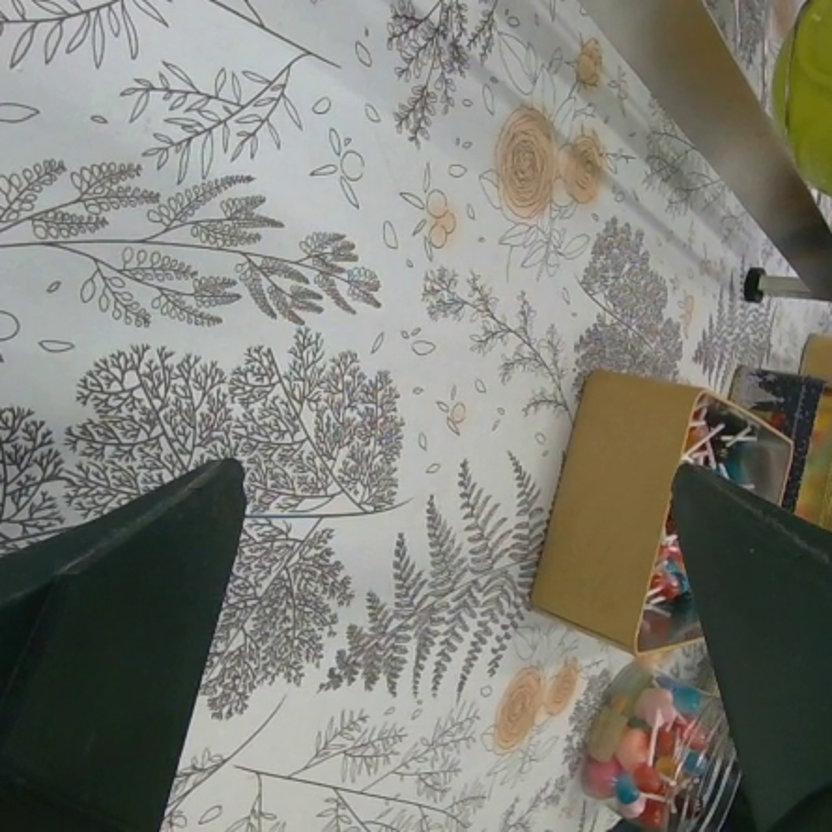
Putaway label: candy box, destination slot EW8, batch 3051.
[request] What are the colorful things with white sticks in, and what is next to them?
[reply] Colorful things with white sticks are inside the open tan box, which is next to a clear container of colorful round items.
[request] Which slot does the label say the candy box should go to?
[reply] Slot EW8
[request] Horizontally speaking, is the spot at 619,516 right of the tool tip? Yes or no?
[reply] yes
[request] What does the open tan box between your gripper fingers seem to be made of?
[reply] Cardboard or stiff paper
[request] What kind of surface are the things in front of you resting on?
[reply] They are on a white surface printed with dark line drawings of plants and a few orange flowers.
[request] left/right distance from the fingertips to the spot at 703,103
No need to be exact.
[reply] 7 cm right
